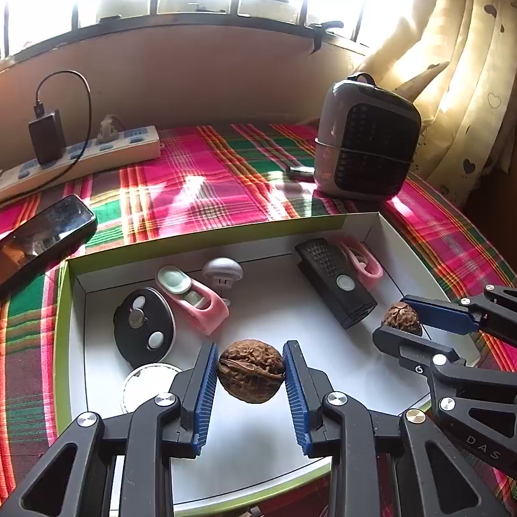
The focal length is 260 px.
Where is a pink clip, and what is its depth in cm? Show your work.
Location: (207, 310)
Opposite edges: (180, 307), (202, 284)
Size in pixels = sqrt((202 - 180)^2 + (307 - 284)^2) = 32 px
Actual size: about 1.9 cm
Distance from the camera = focal length * actual size / size in pixels = 260 * 1.9 / 32 = 15.4 cm
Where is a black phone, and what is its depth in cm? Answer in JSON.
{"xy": [53, 233], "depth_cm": 18.4}
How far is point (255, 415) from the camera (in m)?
0.128
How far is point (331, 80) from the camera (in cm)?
41.4
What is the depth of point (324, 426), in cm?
7.0
